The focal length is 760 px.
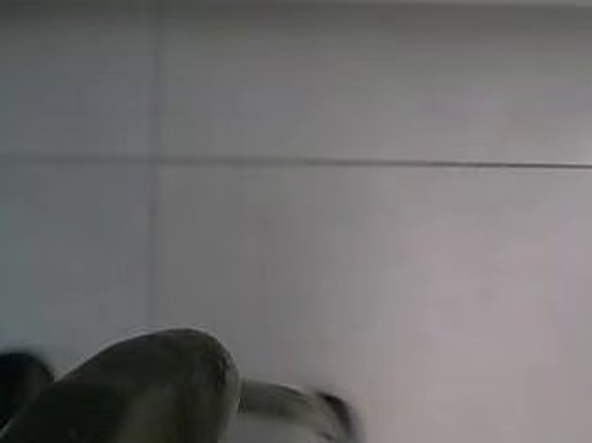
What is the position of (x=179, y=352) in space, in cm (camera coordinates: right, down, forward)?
(-1.4, 1.6, 9.2)

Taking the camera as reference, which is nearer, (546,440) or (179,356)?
(179,356)

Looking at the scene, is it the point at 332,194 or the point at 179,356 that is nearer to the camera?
the point at 179,356

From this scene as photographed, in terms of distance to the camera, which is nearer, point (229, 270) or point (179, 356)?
point (179, 356)

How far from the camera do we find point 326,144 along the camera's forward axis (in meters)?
0.637

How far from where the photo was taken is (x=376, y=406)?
0.607 meters

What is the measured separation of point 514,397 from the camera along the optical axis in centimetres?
59.8

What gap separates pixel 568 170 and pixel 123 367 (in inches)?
23.63

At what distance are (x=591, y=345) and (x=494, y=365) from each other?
8.4 centimetres

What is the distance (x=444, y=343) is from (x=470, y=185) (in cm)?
13.5

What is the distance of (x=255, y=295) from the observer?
0.629 metres

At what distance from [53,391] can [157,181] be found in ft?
1.899

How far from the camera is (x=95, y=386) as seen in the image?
0.077 meters

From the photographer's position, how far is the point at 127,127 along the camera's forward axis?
0.656 metres

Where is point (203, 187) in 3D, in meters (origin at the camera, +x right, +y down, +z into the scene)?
(-0.074, -0.027, 0.642)

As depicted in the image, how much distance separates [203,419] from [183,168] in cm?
56.1

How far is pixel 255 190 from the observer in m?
0.637

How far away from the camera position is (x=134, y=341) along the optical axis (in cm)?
9.3

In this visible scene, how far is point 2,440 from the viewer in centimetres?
7.0

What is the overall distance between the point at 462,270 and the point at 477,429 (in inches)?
5.20

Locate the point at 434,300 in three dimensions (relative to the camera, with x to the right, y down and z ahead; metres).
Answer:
(0.116, 0.066, 0.619)
